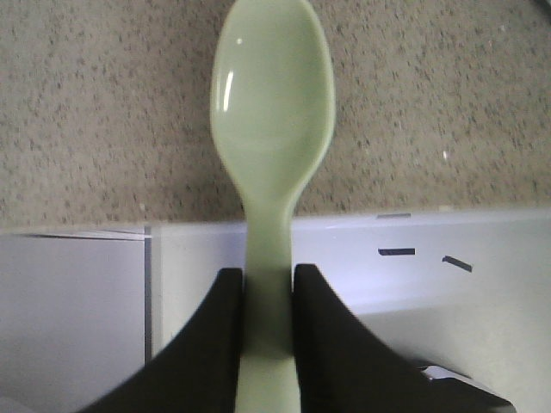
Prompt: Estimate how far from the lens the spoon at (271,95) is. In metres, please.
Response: ~0.133 m.

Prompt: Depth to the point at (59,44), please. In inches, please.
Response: ~10.9 in.

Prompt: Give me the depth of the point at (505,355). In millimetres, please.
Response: ~1103 mm.

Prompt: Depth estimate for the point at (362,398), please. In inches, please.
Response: ~2.4 in.

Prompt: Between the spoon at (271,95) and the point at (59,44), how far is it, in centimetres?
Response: ~20.7 cm.

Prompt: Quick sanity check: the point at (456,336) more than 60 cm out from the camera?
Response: Yes.

